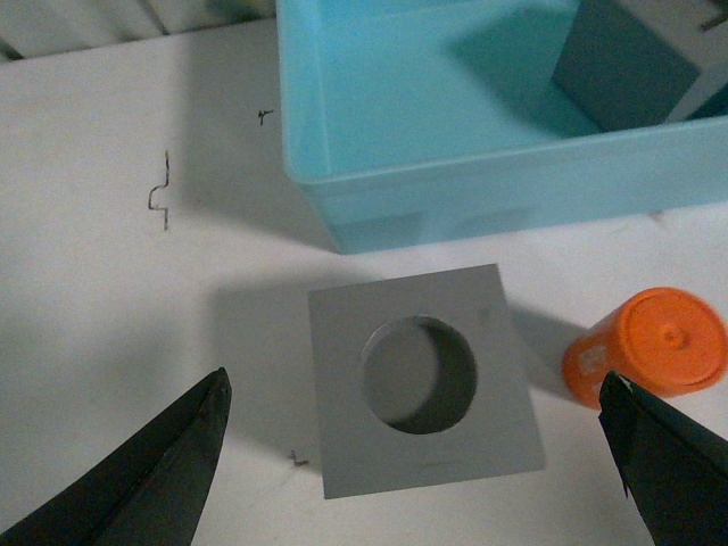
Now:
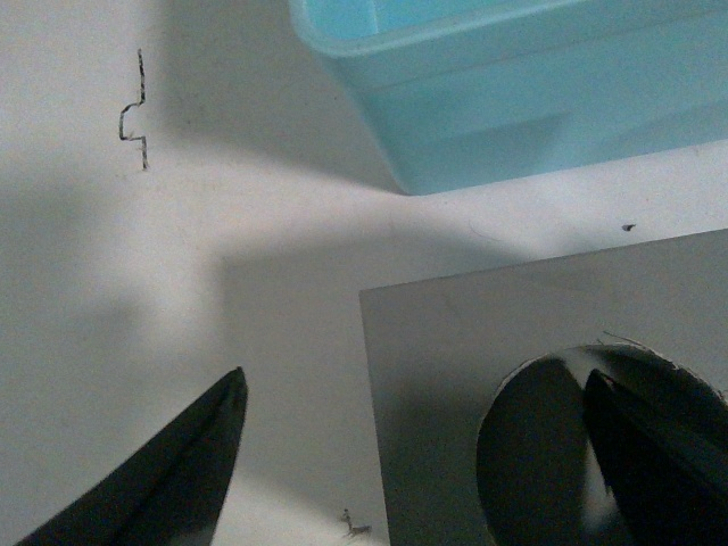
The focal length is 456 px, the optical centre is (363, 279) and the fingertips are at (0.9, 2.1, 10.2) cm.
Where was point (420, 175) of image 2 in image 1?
[349, 243]
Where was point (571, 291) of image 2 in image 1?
[406, 292]
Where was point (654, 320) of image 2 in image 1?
[441, 305]
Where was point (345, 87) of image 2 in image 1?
[308, 196]
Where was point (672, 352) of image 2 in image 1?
[447, 318]
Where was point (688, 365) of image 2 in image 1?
[452, 324]
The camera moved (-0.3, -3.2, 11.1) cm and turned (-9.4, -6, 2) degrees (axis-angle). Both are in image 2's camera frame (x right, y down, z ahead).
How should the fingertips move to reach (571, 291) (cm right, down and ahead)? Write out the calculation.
In image 1: (406, 292)
Lens distortion: small
Without the rotation = (406, 292) rotated by (9.4, 6, -2) degrees = (455, 214)
Parallax in x = 455 - 571 = -116 px
Pixels from centre = 455 - 363 = 92 px
Depth = (focal length * move right - pixels from centre * move ahead) / parallax = (456 * (-0.3) - 92 * 11.1) / (-116) = (-136.8 - 1021.2) / (-116) = -1158 / (-116) = 10.0 cm
Right of the camera = (x - centre x) * depth / focal length = (571 - 363) * 10.0 / 456 = 4.6 cm
Down from the camera = (y - centre y) * depth / focal length = (291 - 279) * 10.0 / 456 = 0.3 cm
Offset = (right, down, depth) - fingertips = (4.6, 0.3, 10.0) - (0.9, 2.1, 10.2) = (3.7, -1.8, -0.2) cm
Between the fingers? no
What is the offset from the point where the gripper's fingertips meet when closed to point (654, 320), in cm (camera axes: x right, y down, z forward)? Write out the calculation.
In image 1: (441, 305)
Lens distortion: small
Without the rotation = (441, 305) rotated by (9.4, 6, -2) degrees = (491, 226)
Parallax in x = 491 - 654 = -163 px
Pixels from centre = 491 - 363 = 128 px
Depth = (focal length * move right - pixels from centre * move ahead) / parallax = (456 * (-0.3) - 128 * 11.1) / (-163) = (-136.8 - 1420.8) / (-163) = -1557.6 / (-163) = 9.6 cm
Right of the camera = (x - centre x) * depth / focal length = (654 - 363) * 9.6 / 456 = 6.1 cm
Down from the camera = (y - centre y) * depth / focal length = (320 - 279) * 9.6 / 456 = 0.9 cm
Offset = (right, down, depth) - fingertips = (6.1, 0.9, 9.6) - (0.9, 2.1, 10.2) = (5.2, -1.2, -0.6) cm
Between the fingers? no
